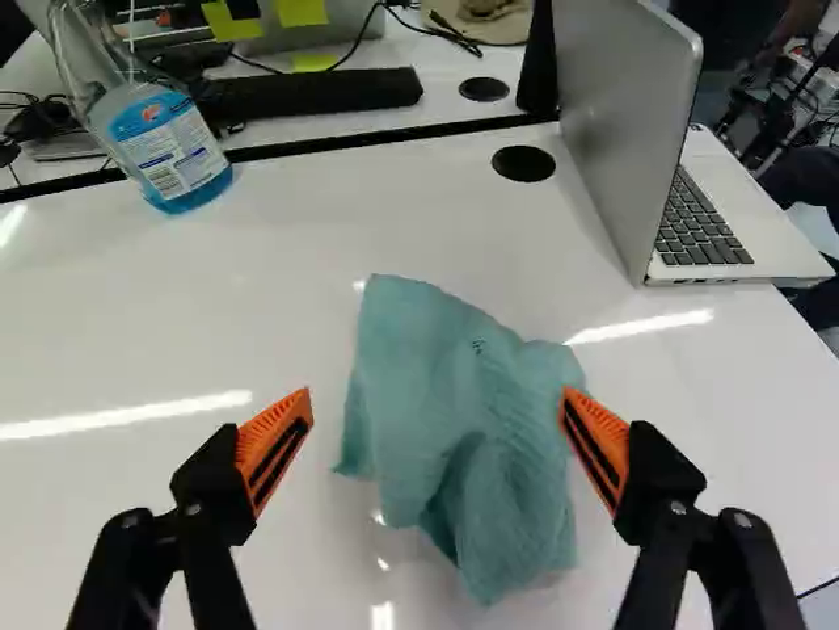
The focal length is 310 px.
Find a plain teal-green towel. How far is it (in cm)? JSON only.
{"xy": [466, 432], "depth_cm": 18.4}
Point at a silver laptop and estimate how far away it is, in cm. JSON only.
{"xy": [631, 118], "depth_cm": 24.5}
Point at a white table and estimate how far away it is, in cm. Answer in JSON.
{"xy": [157, 303], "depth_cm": 32.4}
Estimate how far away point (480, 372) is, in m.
0.212
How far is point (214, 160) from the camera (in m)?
0.391
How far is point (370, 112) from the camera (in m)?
0.513
